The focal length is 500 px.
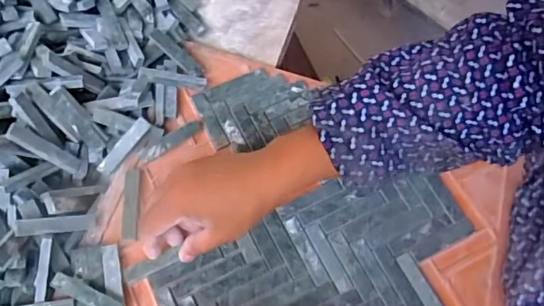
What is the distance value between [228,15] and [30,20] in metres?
0.20

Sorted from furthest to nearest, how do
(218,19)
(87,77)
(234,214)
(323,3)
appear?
(323,3), (218,19), (87,77), (234,214)

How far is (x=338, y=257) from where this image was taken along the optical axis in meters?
0.43

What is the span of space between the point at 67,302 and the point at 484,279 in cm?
35.1

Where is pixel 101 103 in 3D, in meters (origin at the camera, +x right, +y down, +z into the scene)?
(-0.156, -0.045, 0.461)

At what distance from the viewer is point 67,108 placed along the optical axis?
1.443 feet

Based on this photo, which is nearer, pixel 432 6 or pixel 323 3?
pixel 432 6

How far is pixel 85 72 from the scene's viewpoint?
1.565ft

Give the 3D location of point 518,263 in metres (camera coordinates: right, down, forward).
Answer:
(0.200, 0.090, 0.405)

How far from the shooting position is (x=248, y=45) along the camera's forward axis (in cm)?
53.0

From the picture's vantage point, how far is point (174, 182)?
0.38 metres

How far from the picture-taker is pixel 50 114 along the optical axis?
44.5cm

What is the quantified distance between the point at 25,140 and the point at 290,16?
28.9cm

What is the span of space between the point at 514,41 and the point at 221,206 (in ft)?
0.77

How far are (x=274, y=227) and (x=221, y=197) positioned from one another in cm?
8.5

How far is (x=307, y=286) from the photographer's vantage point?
425 millimetres

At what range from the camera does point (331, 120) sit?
36.1cm

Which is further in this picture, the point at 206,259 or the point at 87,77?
the point at 87,77

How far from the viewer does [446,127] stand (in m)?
0.37

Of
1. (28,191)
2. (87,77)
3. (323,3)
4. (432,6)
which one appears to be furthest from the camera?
(323,3)

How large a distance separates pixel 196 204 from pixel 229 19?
0.830 feet

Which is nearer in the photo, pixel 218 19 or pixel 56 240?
pixel 56 240

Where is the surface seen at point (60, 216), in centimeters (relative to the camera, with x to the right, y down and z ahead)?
(-17.3, 5.2, 41.3)
